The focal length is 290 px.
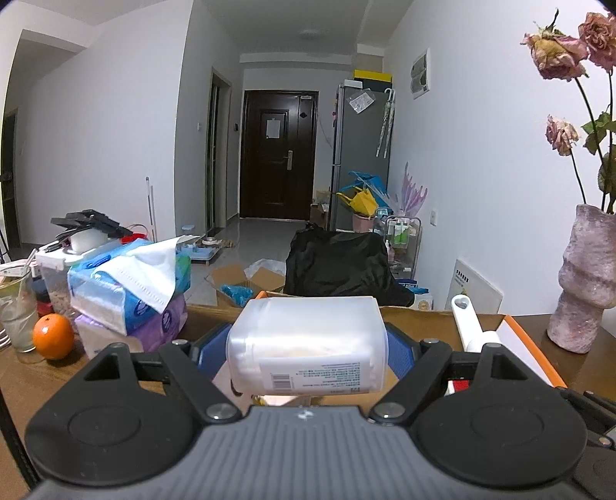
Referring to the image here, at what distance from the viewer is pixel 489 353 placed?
0.085 metres

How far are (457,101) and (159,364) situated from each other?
170.0 cm

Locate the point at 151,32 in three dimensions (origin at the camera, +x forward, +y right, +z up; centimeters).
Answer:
(181.3, -149.1, 214.8)

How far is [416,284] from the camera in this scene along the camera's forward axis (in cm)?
182.7

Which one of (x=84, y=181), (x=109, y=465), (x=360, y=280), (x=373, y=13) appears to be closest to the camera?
(x=109, y=465)

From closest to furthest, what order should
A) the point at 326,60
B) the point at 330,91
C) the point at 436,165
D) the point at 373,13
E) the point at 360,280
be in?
1. the point at 360,280
2. the point at 436,165
3. the point at 373,13
4. the point at 326,60
5. the point at 330,91

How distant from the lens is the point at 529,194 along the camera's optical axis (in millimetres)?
771

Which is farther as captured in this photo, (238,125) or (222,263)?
(238,125)

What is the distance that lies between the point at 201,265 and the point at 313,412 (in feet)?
8.872

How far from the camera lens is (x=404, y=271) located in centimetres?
190.8

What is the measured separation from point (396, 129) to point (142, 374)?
2.808 m

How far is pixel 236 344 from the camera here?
0.123 m

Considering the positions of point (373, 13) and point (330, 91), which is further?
point (330, 91)

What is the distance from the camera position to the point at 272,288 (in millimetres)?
1690

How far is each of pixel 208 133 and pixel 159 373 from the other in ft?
11.680

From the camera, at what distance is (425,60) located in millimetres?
1565

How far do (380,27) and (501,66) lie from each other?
7.319ft

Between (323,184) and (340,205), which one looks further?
(323,184)

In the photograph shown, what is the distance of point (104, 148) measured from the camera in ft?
7.038

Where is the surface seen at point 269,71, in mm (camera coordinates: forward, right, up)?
(3817, -582, 2911)

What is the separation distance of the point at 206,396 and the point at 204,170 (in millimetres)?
3410

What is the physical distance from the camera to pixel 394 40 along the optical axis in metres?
2.301

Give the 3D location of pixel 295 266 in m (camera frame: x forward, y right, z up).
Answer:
(1.314, -0.052, -0.042)
